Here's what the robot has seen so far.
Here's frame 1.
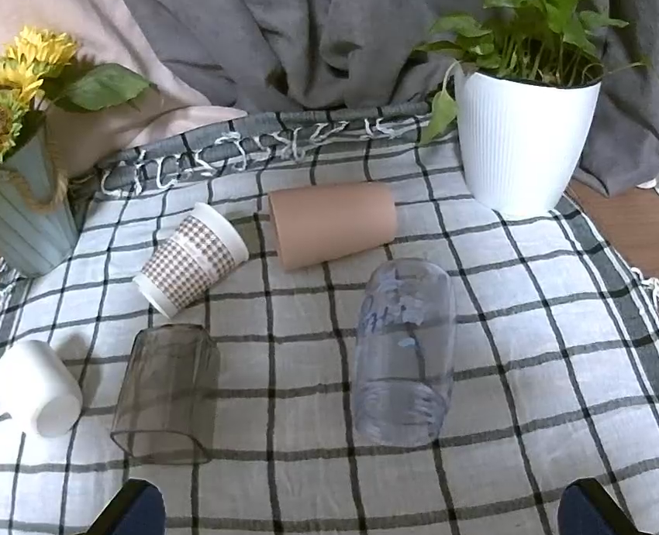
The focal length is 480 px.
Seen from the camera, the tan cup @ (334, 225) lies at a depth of 410 millimetres.
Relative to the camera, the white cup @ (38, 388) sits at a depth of 319 millimetres.
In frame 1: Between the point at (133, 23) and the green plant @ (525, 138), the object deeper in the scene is the point at (133, 23).
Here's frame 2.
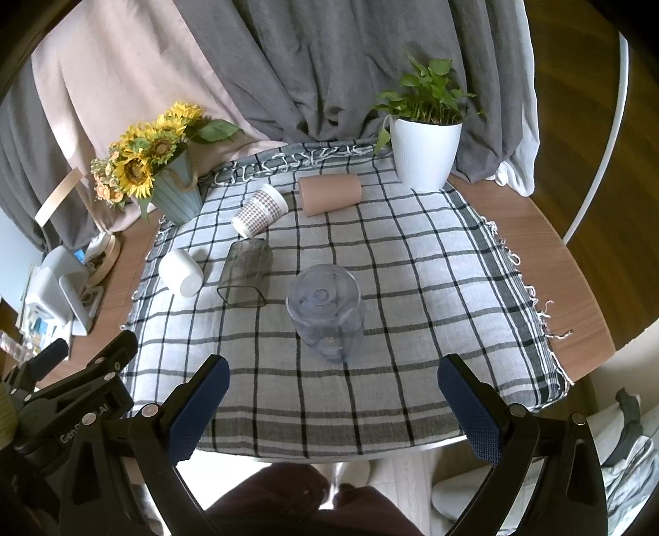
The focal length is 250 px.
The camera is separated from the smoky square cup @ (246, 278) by 368 millimetres.
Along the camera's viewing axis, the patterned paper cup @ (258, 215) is 421 millimetres out.
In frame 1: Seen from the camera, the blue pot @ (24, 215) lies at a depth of 448 millimetres.
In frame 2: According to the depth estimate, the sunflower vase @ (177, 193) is 457 millimetres from the camera.
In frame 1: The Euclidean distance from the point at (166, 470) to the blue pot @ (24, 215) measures 330 millimetres.
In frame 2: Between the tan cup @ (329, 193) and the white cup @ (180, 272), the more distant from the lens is the tan cup.
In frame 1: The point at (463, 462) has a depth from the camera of 292 millimetres.
